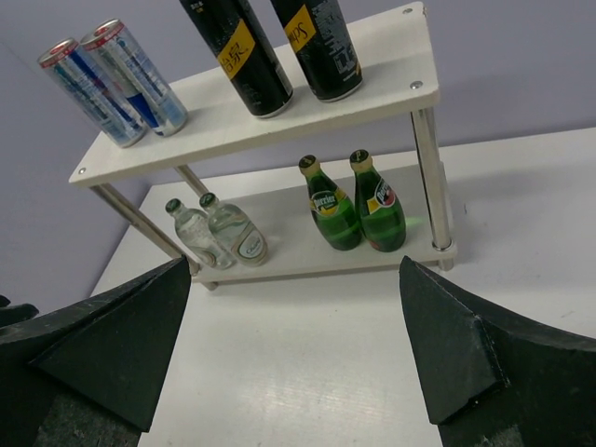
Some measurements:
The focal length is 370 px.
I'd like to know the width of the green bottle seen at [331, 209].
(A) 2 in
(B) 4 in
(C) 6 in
A
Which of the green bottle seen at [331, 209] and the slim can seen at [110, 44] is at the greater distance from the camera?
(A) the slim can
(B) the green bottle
B
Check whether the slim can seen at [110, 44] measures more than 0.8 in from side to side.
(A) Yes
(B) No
A
